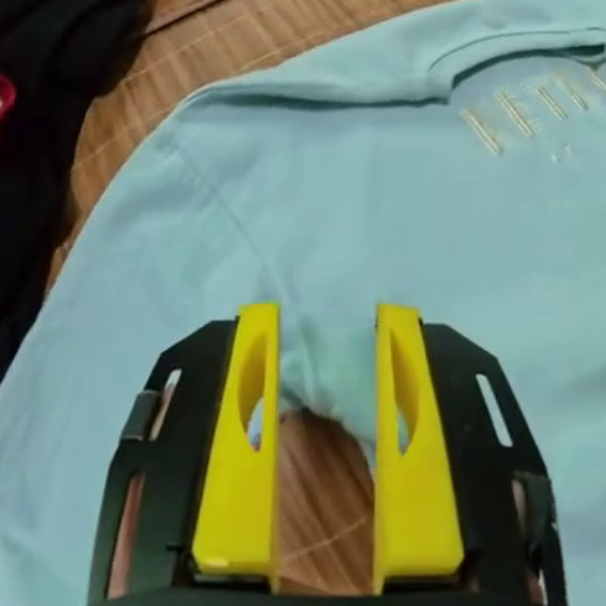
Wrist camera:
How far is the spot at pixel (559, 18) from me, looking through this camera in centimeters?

29.8

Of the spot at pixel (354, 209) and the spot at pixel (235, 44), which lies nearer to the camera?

spot at pixel (354, 209)

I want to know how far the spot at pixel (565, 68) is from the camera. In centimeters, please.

29.8

